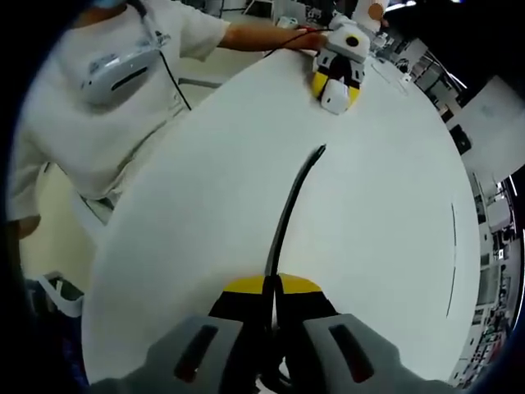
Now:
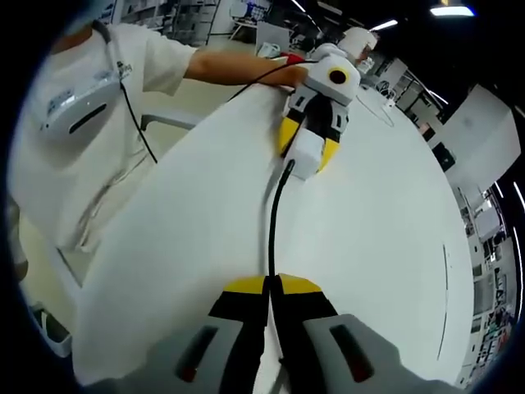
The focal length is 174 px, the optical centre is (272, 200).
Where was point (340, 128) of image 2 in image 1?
[359, 79]
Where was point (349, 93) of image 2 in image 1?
[363, 53]
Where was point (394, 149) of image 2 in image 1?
[407, 113]
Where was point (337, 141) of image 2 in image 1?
[358, 88]
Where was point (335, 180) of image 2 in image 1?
[355, 119]
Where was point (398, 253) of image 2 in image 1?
[409, 186]
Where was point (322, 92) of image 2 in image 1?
[341, 53]
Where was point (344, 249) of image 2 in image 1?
[364, 164]
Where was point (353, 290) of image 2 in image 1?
[374, 196]
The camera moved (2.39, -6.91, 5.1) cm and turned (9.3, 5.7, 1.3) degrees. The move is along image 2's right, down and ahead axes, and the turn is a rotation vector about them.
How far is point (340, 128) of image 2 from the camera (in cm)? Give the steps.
Match in image 1: (359, 79)
Lens distortion: too large to triangulate
Depth ≈ 21.8 cm
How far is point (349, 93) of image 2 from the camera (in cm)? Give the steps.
Match in image 1: (363, 53)
Lens distortion: too large to triangulate
Depth ≈ 19.5 cm
